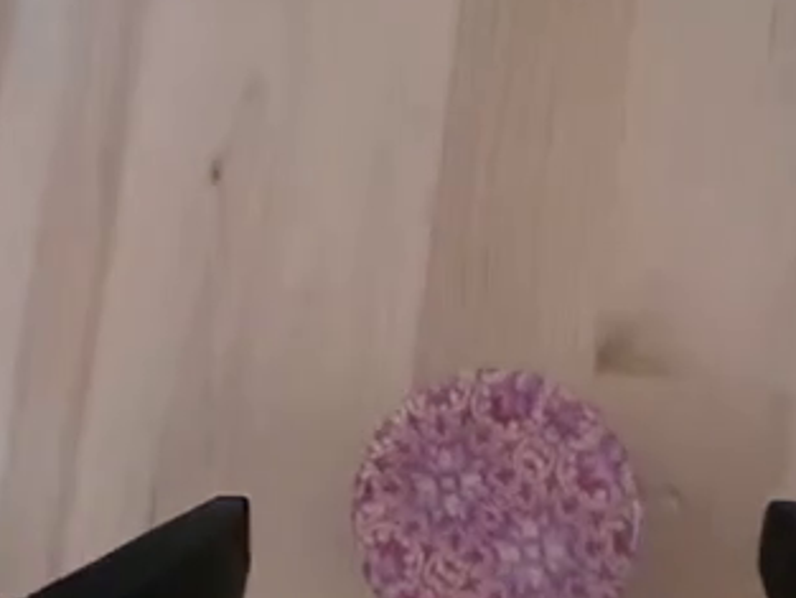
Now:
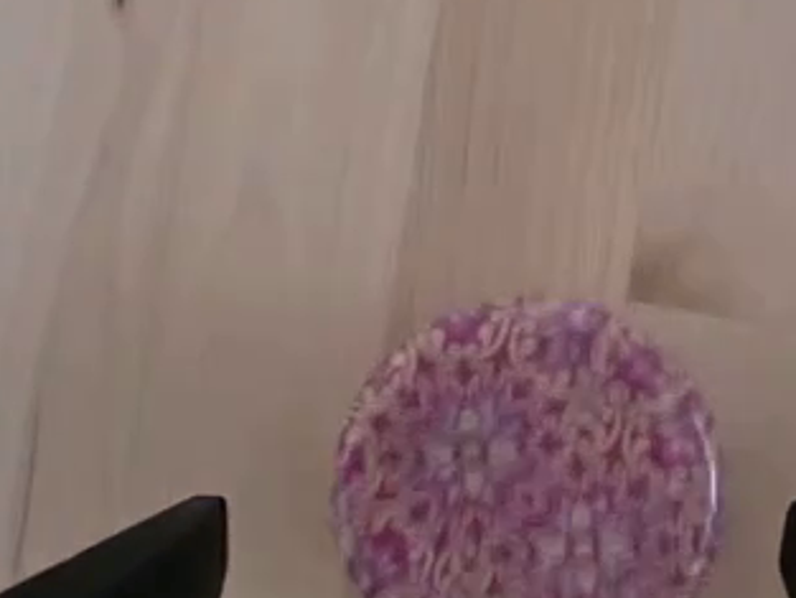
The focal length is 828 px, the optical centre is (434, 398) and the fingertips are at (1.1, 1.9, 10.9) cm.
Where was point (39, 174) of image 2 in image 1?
[161, 302]
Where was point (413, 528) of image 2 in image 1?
[408, 539]
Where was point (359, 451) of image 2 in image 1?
[370, 485]
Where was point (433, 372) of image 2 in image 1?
[419, 426]
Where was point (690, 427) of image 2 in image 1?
[607, 459]
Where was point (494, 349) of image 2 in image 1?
[461, 407]
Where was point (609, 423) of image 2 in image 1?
[546, 458]
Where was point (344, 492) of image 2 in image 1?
[360, 514]
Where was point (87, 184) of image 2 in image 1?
[193, 306]
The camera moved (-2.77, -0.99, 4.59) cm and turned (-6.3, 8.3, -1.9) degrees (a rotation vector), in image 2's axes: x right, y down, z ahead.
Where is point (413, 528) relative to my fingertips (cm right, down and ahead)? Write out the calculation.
Match in image 1: (408, 539)
Lens distortion: small
Without the rotation = (408, 539) rotated by (6.3, -8.3, 1.9) degrees = (284, 445)
Parallax in x = 284 - 413 = -129 px
Pixels from centre = 284 - 434 = -150 px
Depth = (focal length * move right - pixels from centre * move ahead) / parallax = (828 * (-2.77) - (-150) * 4.59) / (-129) = (-2293.56 - (-688.5)) / (-129) = -1605.06 / (-129) = 12.4 cm
Right of the camera = (x - centre x) * depth / focal length = (413 - 434) * 12.4 / 828 = -0.3 cm
Down from the camera = (y - centre y) * depth / focal length = (528 - 398) * 12.4 / 828 = 1.9 cm
Offset = (right, down, depth) - fingertips = (-0.3, 1.9, 12.4) - (1.1, 1.9, 10.9) = (-1.4, 0.0, 1.5) cm
Between the fingers? maybe
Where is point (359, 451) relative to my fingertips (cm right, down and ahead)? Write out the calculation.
Match in image 1: (370, 485)
Lens distortion: small
Without the rotation = (370, 485) rotated by (6.3, -8.3, 1.9) degrees = (246, 390)
Parallax in x = 246 - 359 = -113 px
Pixels from centre = 246 - 434 = -188 px
Depth = (focal length * move right - pixels from centre * move ahead) / parallax = (828 * (-2.77) - (-188) * 4.59) / (-113) = (-2293.56 - (-862.92)) / (-113) = -1430.64 / (-113) = 12.7 cm
Right of the camera = (x - centre x) * depth / focal length = (359 - 434) * 12.7 / 828 = -1.2 cm
Down from the camera = (y - centre y) * depth / focal length = (451 - 398) * 12.7 / 828 = 0.8 cm
Offset = (right, down, depth) - fingertips = (-1.2, 0.8, 12.7) - (1.1, 1.9, 10.9) = (-2.3, -1.1, 1.8) cm
Between the fingers? no
